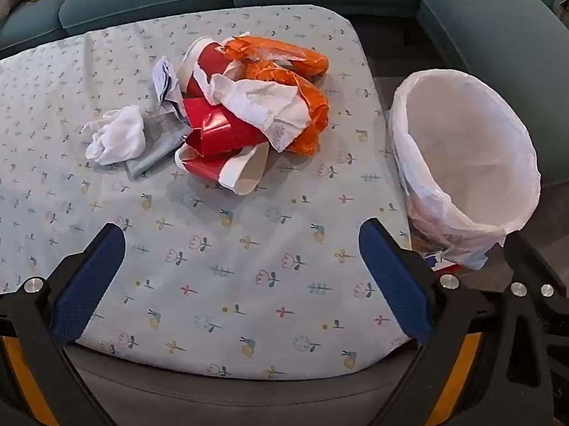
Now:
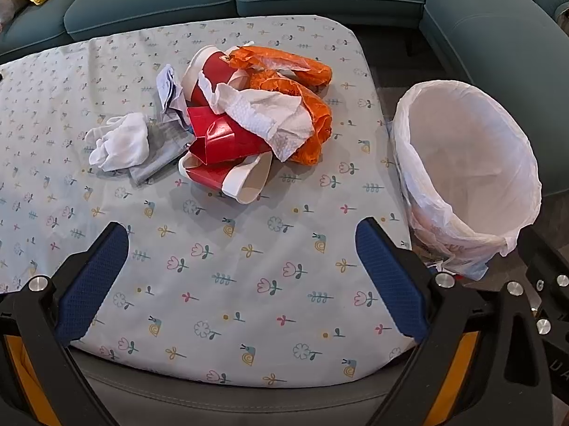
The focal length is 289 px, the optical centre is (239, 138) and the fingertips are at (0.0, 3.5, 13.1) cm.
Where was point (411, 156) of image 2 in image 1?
[409, 146]
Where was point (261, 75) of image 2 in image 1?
[257, 65]
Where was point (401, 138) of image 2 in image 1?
[399, 128]
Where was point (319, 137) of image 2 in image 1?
[316, 127]
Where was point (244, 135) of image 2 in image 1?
[240, 125]
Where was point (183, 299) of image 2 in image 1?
[182, 291]
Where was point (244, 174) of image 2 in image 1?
[241, 165]
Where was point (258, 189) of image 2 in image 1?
[255, 180]
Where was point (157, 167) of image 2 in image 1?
[154, 160]
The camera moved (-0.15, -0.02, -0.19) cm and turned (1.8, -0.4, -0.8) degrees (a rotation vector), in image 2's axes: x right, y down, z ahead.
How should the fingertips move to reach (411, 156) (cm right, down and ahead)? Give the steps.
Same point in image 1: (409, 146)
Lens distortion: too large to triangulate
Depth ≈ 27.5 cm
Right of the camera ≈ 18.8 cm
Down from the camera ≈ 1.9 cm
Offset = (right, down, depth) - fingertips = (18.8, 1.9, 27.5) - (0.0, 3.5, 13.1) = (18.8, -1.6, 14.4) cm
Would closing now pinch that exact spot? no
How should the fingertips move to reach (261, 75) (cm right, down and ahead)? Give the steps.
Same point in image 1: (257, 65)
Lens distortion: small
With the camera's turn undone = (257, 65) rotated by (-1.8, 0.4, 0.8) degrees = (260, 75)
Parallax in x = 260 - 261 = -1 px, too small to triangulate
Depth ≈ 35.6 cm
Right of the camera ≈ 2.8 cm
Down from the camera ≈ -8.0 cm
Offset = (right, down, depth) - fingertips = (2.8, -8.0, 35.6) - (0.0, 3.5, 13.1) = (2.8, -11.5, 22.5) cm
Would closing now pinch that exact spot? no
